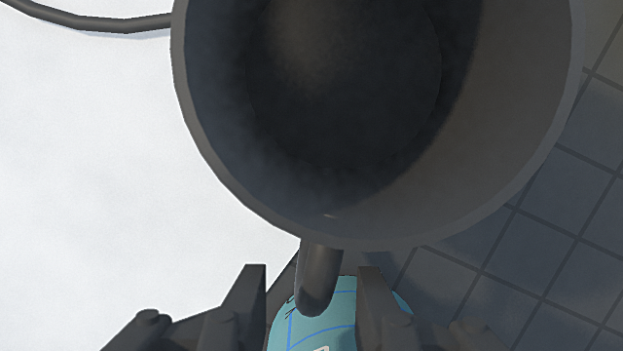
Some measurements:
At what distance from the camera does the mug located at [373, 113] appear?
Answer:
About 19.7cm.
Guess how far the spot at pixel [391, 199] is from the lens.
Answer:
About 14.0cm.
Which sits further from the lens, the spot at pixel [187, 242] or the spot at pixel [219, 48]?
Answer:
The spot at pixel [187, 242].
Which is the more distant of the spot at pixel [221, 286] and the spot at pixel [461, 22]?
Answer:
The spot at pixel [221, 286].
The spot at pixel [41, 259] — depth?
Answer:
About 21.2cm.
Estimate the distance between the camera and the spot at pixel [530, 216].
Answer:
About 21.2cm.
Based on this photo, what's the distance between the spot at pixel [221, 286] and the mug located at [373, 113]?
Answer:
About 10.8cm.
